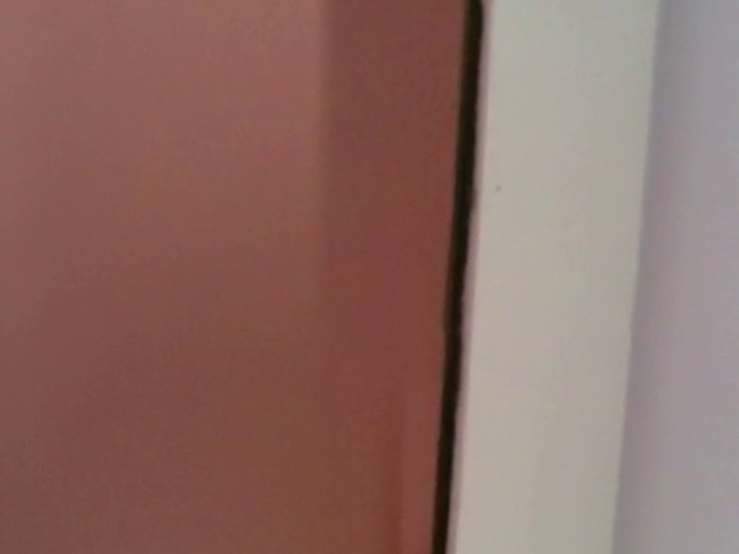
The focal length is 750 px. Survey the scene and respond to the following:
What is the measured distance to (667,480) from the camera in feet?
1.522

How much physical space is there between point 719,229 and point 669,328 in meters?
0.068

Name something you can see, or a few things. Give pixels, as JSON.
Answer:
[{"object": "plain pink thin-card paper box", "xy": [124, 256]}]

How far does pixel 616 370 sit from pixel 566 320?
8.3 centimetres

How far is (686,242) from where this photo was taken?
0.442 m

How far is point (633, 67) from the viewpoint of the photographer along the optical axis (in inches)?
14.71

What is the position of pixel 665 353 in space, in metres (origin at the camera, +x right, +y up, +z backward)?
(0.187, -0.048, -0.457)

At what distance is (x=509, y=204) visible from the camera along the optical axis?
0.287 metres

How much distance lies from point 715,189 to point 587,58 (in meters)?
0.151

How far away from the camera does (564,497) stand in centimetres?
36.6

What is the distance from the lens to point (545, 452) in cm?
34.0

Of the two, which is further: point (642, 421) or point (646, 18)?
point (642, 421)

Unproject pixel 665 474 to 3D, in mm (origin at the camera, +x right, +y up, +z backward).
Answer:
(193, -129, -464)

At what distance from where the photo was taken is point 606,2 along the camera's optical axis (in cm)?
34.0

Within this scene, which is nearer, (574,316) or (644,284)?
(574,316)

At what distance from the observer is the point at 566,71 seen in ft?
1.033

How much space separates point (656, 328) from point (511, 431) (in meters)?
0.195
